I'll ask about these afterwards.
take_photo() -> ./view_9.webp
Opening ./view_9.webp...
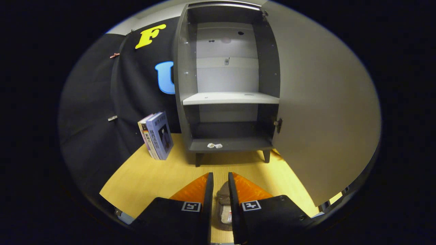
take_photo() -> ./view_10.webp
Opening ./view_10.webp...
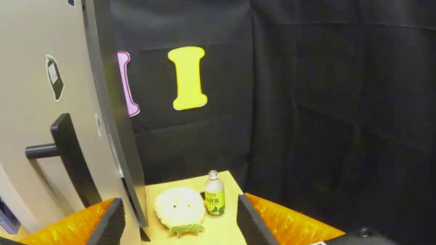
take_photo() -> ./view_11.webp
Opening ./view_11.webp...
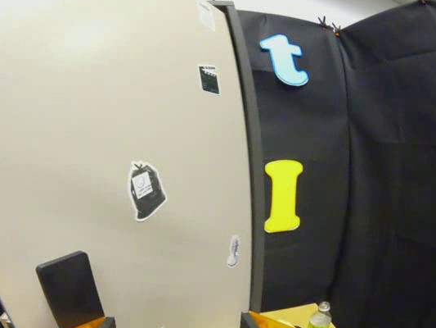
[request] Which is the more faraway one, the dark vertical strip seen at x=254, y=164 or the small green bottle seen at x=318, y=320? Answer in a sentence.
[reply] The small green bottle is further away.
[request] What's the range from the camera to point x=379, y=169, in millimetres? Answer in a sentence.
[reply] That's 957 millimetres.
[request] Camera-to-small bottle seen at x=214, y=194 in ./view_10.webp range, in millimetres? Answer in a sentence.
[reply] I'd say 680 millimetres.
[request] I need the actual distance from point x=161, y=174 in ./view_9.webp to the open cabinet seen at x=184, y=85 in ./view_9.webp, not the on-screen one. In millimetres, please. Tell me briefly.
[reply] About 425 millimetres, straight-line.
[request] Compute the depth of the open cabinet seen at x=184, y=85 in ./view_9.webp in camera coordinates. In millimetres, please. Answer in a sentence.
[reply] I'd estimate 334 millimetres.
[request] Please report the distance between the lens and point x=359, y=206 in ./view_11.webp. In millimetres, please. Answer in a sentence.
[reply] The camera is 1057 millimetres from point x=359, y=206 in ./view_11.webp.
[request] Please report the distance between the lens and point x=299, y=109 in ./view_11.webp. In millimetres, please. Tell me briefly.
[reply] Estimated at 1045 millimetres.
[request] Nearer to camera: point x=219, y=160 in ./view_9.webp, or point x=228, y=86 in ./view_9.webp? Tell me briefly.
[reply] Point x=219, y=160 in ./view_9.webp, by the look of it.
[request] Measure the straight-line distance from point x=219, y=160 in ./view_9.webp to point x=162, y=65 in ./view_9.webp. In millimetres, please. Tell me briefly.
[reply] Looks like 738 millimetres.
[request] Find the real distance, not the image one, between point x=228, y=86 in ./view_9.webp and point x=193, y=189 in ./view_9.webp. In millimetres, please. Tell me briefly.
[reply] roughly 581 millimetres
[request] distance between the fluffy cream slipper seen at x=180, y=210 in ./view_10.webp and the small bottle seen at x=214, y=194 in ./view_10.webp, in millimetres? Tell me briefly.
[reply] Somewhere around 111 millimetres.
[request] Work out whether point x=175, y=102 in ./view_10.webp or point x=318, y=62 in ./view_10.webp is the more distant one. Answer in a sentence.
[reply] That would be point x=175, y=102 in ./view_10.webp.
